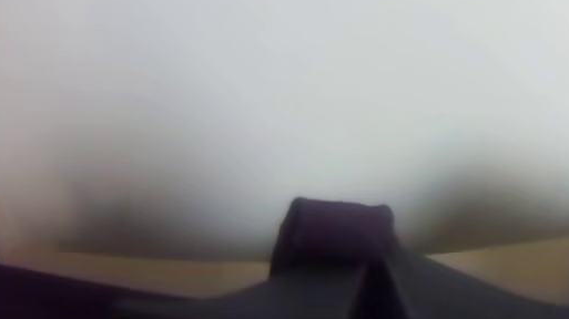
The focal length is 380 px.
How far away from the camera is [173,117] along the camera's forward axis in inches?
20.37

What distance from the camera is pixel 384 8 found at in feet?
1.198

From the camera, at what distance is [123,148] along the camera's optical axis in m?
0.578

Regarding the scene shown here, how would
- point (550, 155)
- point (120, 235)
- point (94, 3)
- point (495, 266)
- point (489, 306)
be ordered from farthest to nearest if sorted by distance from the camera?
point (120, 235)
point (94, 3)
point (550, 155)
point (495, 266)
point (489, 306)

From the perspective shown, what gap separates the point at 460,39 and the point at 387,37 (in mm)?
79

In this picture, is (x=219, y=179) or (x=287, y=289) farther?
(x=219, y=179)

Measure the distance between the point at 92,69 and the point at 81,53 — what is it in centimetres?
3.1

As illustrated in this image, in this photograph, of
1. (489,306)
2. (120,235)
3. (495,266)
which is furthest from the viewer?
(120,235)

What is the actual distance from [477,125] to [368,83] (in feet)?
0.453

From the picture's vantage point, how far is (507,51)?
1.135 feet

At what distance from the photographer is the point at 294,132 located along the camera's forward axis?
0.476 metres

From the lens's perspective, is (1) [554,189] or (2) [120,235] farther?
(2) [120,235]

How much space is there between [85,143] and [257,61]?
36.8 cm

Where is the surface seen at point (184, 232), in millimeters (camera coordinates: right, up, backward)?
(-176, -123, -636)

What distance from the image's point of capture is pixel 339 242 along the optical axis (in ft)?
0.285

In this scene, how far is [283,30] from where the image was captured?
41.0 centimetres

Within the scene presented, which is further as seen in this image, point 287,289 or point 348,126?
point 348,126

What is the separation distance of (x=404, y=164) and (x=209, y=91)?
10.41 inches

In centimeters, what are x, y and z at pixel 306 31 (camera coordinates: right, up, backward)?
(2.0, 14.0, -40.4)

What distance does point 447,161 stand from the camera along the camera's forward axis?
43.7 cm

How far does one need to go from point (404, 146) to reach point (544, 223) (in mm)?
242

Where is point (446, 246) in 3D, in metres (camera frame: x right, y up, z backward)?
(0.230, -0.129, -0.506)

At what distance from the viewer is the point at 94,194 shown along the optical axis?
66.5cm
